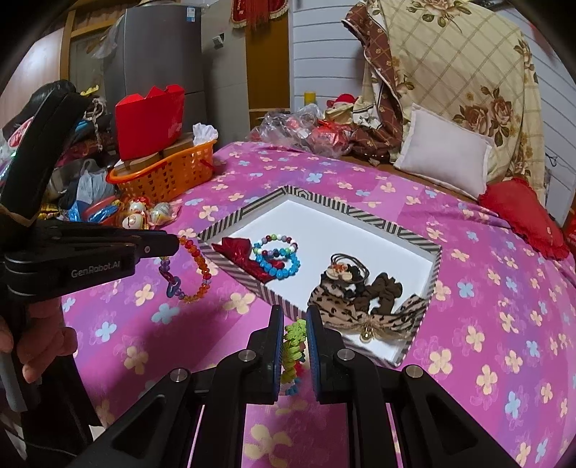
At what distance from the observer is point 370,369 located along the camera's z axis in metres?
0.063

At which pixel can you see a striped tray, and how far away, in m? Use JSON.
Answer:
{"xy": [405, 343], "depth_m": 0.200}

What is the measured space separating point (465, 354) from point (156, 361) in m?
0.381

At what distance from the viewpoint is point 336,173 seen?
24.08 inches

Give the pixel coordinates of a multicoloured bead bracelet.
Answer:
[293, 345]

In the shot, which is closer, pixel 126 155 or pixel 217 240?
pixel 217 240

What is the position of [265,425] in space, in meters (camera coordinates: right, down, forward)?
(-0.023, 0.160, 0.164)

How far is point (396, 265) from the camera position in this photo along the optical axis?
31.9 cm

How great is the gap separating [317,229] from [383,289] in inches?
6.91

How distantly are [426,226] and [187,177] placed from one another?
604 millimetres

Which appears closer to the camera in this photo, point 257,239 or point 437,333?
point 437,333

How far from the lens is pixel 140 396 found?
0.170 metres

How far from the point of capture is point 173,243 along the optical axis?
17.0 centimetres

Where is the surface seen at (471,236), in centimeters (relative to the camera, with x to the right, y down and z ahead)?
(41.4, -4.5, 38.1)

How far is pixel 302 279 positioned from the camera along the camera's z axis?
0.303 metres

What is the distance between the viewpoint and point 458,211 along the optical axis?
41.5 centimetres

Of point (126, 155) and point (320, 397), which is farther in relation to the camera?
point (126, 155)

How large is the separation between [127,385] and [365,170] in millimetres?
766

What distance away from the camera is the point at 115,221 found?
0.371 meters
